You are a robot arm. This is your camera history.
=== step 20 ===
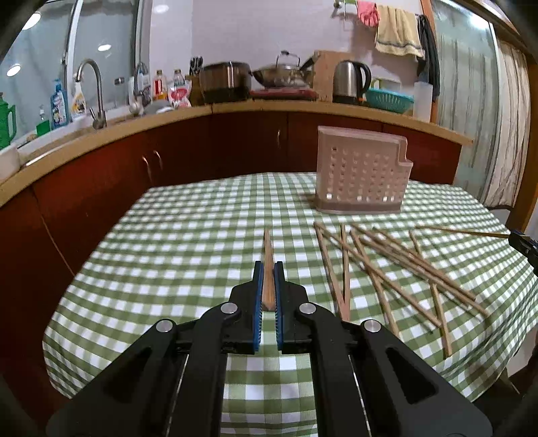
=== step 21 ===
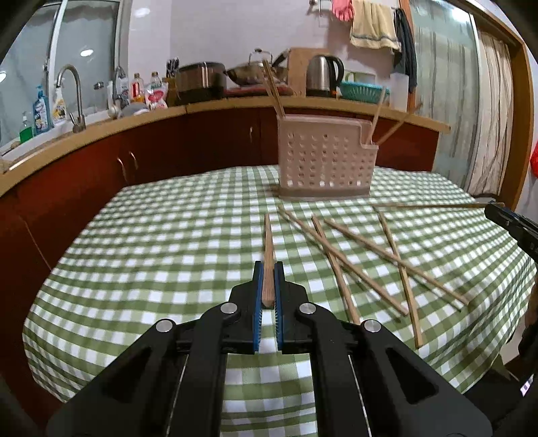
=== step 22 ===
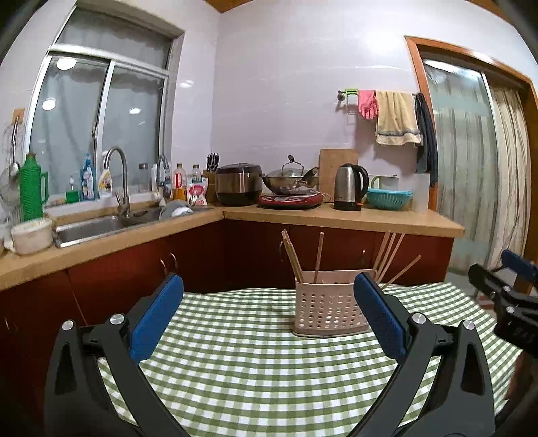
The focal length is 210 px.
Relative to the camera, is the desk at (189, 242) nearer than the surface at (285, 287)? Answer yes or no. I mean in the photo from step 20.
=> No
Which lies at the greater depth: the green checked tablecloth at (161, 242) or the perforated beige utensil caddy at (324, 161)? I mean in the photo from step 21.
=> The perforated beige utensil caddy
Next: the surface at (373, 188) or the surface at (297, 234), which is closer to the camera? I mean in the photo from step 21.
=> The surface at (297, 234)
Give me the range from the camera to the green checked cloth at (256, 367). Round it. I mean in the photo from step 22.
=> 33 centimeters
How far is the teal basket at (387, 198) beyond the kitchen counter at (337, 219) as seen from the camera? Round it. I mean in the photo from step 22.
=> 16 centimeters
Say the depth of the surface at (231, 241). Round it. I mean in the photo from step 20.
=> 31 centimeters
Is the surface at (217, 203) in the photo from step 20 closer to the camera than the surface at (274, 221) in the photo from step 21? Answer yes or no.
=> No
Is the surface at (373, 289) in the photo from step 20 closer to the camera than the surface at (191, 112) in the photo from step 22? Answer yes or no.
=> Yes
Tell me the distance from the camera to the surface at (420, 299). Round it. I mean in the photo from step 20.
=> 19 centimeters
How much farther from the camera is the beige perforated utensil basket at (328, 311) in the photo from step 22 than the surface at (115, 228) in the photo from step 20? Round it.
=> 6 centimeters
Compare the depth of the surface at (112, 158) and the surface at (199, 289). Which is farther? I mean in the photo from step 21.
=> The surface at (112, 158)
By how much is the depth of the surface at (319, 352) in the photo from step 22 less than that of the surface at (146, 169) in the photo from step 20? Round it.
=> 22 centimeters
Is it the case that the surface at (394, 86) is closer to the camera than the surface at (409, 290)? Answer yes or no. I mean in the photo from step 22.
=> No
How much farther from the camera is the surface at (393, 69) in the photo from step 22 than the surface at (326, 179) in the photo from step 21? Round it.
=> 62 centimeters
